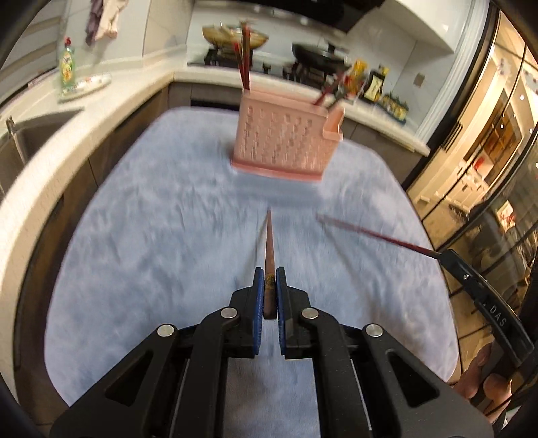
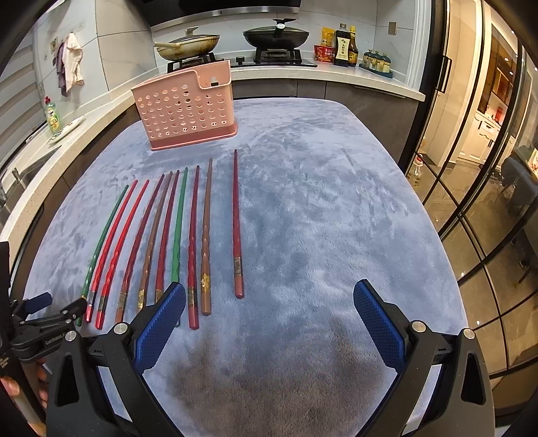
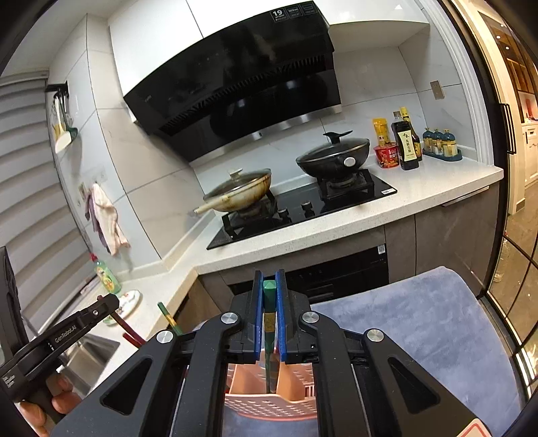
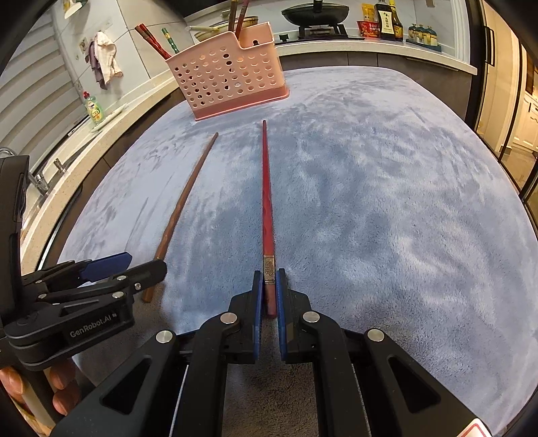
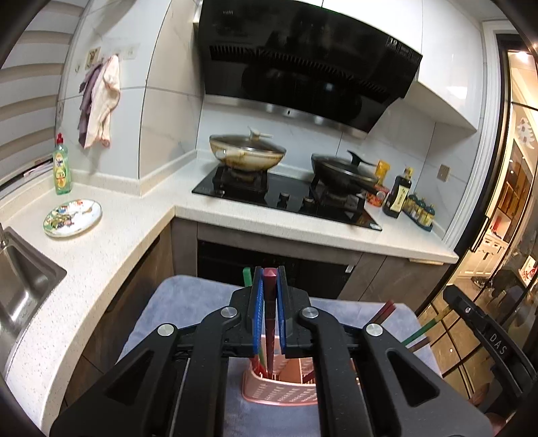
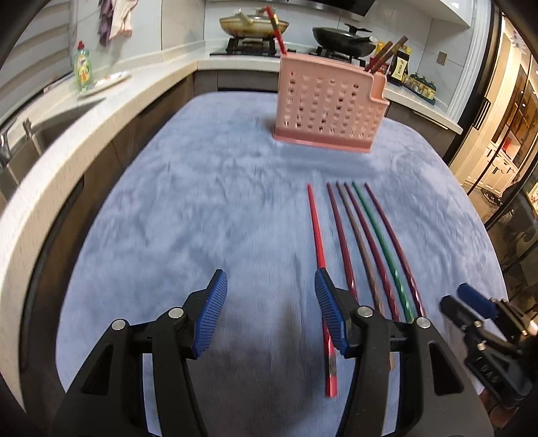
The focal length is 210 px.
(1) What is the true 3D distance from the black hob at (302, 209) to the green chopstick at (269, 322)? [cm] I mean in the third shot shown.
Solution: 65.8 cm
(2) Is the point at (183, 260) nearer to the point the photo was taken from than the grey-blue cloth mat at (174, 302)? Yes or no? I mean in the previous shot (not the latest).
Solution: No
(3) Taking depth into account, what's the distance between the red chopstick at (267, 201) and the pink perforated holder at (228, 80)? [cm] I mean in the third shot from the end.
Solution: 25.6 cm
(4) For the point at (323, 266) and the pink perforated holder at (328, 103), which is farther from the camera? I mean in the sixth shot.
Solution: The pink perforated holder at (328, 103)
